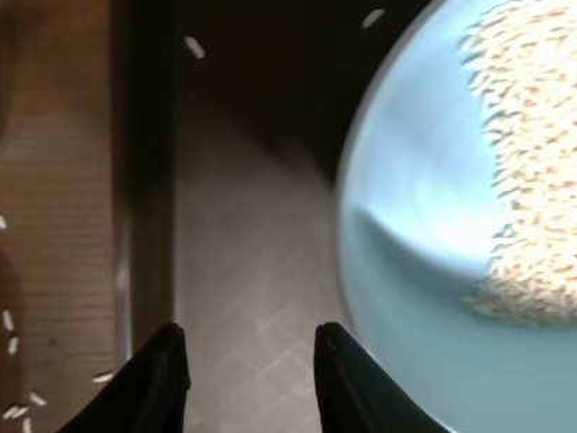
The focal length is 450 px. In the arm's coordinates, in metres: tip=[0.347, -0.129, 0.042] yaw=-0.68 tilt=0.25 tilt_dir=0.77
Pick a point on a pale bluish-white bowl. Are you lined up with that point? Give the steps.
Pale bluish-white bowl: pixel (502, 364)
Where the gripper would land: (243, 262)
Offset right in the image ≈ 0.085 m
Offset up in the image ≈ -0.033 m
Image right, in the arm's axes = (cos(yaw), sin(yaw)) = (cos(-0.68), sin(-0.68)) = (0.778, -0.629)
Image up, in the arm's axes = (-sin(yaw), cos(yaw)) = (0.629, 0.778)
Move = offset right · image right + offset up · image up = 0.085 · (0.778, -0.629) + (-0.033) · (0.629, 0.778) = (0.045, -0.079) m
Goal = tip + move = (0.347, -0.129) + (0.045, -0.079) = (0.392, -0.208) m
Distance to move = √(0.045² + (-0.079)²) = 0.091 m
Lined up (within 0.02 m)? 0.091 ≥ 0.02, so no
